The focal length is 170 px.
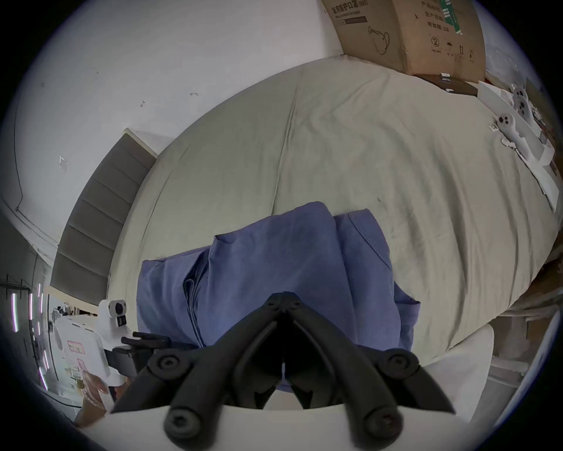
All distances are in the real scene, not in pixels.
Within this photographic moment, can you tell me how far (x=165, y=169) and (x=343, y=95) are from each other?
75.0cm

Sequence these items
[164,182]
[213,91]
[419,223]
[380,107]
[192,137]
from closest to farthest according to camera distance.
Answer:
[419,223]
[380,107]
[164,182]
[192,137]
[213,91]

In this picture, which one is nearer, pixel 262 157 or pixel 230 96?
pixel 262 157

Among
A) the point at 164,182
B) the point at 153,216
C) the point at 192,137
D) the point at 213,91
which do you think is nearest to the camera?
the point at 153,216

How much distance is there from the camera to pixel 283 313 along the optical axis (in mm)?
81

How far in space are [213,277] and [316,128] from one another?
29.9cm

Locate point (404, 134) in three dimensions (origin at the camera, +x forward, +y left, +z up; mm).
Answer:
(191, -196, 146)

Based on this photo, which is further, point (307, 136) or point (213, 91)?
point (213, 91)

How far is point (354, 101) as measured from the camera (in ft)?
0.899

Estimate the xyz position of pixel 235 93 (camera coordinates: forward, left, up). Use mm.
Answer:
(787, 284, 810)

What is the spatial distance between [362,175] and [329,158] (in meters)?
0.058

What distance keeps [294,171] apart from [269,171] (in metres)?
0.047

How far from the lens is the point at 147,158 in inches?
36.40

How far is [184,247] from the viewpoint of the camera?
0.280 m

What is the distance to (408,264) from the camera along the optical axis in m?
0.130

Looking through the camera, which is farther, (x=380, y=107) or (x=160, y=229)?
(x=160, y=229)

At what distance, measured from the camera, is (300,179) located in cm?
23.0

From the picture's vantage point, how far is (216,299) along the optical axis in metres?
0.177

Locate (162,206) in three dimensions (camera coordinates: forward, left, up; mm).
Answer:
(423, 361, 58)

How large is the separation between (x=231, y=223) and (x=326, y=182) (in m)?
0.152

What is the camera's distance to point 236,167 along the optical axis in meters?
0.317

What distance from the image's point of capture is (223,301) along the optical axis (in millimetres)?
171

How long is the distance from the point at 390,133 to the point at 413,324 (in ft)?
0.859
